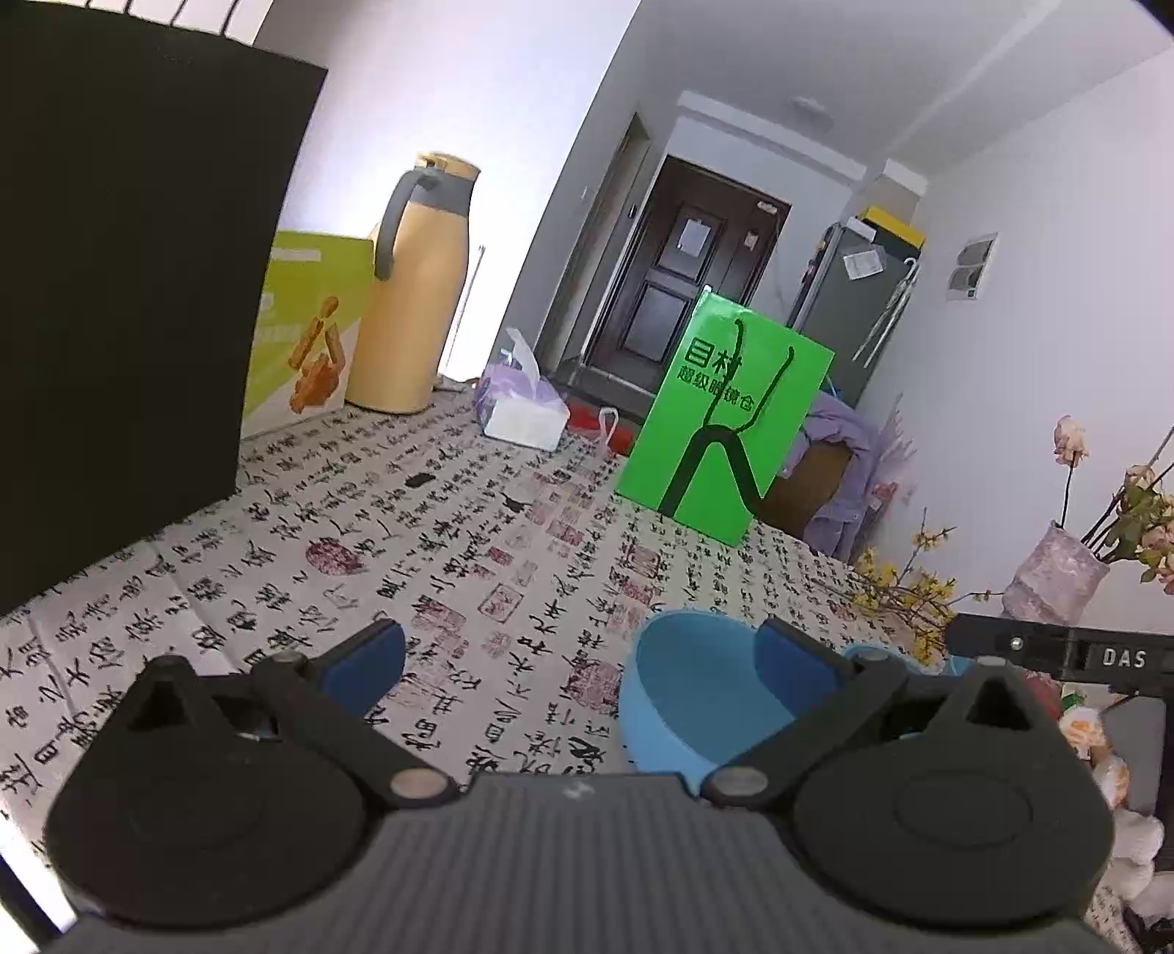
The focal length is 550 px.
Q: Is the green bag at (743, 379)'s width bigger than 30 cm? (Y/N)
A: N
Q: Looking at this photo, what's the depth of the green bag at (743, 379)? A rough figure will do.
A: 0.64 m
